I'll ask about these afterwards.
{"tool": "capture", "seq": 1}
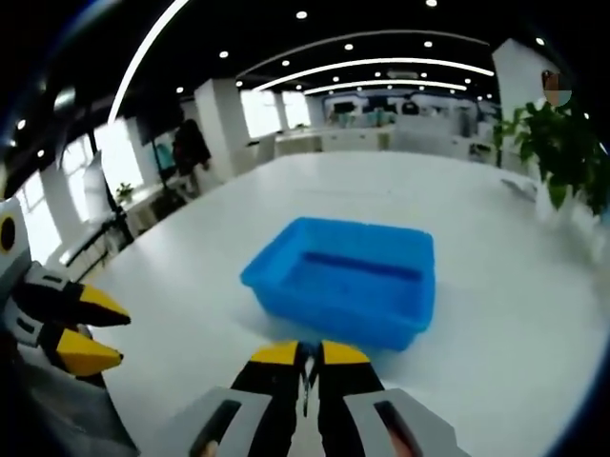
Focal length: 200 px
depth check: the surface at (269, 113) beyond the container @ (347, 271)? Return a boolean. true
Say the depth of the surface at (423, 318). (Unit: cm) roughly 11.7 centimetres
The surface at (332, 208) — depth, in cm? roughly 39.8 centimetres
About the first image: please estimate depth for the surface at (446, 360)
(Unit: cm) roughly 12.3 centimetres
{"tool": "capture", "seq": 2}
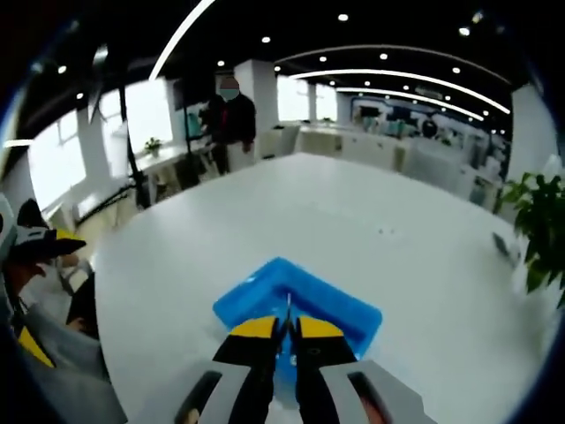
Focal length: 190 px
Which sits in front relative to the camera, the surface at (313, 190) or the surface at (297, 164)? the surface at (313, 190)
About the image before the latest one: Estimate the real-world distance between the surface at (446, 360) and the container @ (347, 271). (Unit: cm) roughly 15.3 centimetres
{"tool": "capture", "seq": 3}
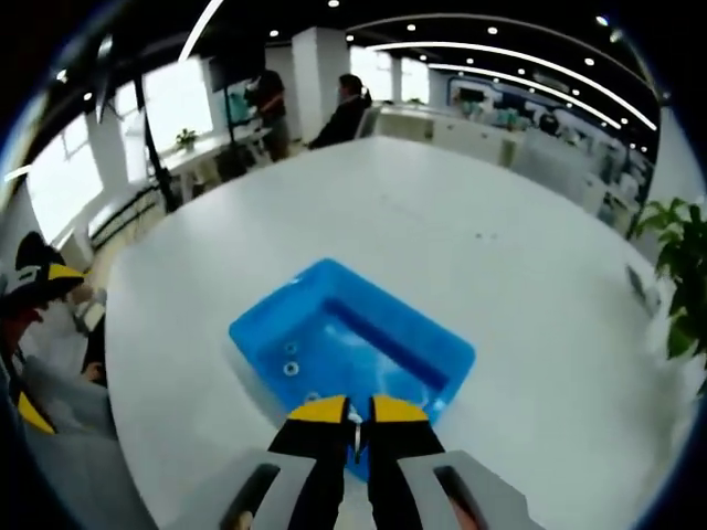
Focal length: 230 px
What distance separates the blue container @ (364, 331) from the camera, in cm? roughly 23.0 centimetres
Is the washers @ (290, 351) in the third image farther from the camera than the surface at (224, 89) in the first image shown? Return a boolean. false
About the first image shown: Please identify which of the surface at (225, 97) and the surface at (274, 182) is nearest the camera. the surface at (274, 182)
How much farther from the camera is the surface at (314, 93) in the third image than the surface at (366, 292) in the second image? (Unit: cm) 240.2 centimetres
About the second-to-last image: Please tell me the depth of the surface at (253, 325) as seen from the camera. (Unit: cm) roughly 8.7 centimetres
